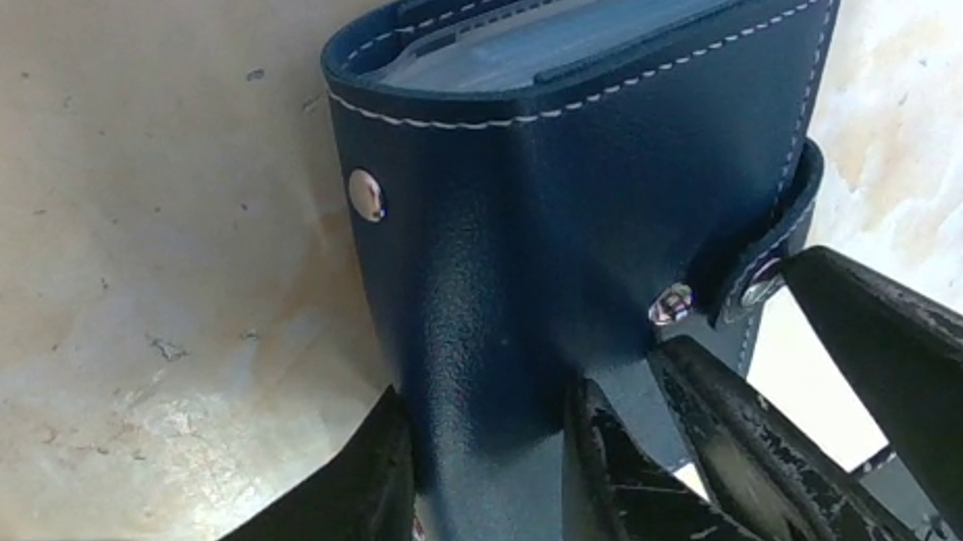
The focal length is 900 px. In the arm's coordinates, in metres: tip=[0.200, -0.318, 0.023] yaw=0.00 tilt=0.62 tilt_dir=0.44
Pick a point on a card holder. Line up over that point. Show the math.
Card holder: pixel (581, 202)
Going straight down, the gripper lands at: (495, 401)
Offset right in the picture ~ 0.002 m
Offset up in the picture ~ 0.045 m
Picture right, in the arm's axes = (cos(yaw), sin(yaw)) = (cos(0.00), sin(0.00)) = (1.000, 0.000)
Picture up, in the arm's axes = (-sin(yaw), cos(yaw)) = (0.000, 1.000)
Move = offset right * picture right + offset up * picture up = 0.002 * (1.000, 0.000) + 0.045 * (0.000, 1.000) = (0.002, 0.045) m
Goal = tip + move = (0.200, -0.318) + (0.002, 0.045) = (0.202, -0.273) m
Distance to move = sqrt(0.002**2 + 0.045**2) = 0.045 m
Lined up before moving (within 0.02 m)? 0.045 >= 0.02, so no
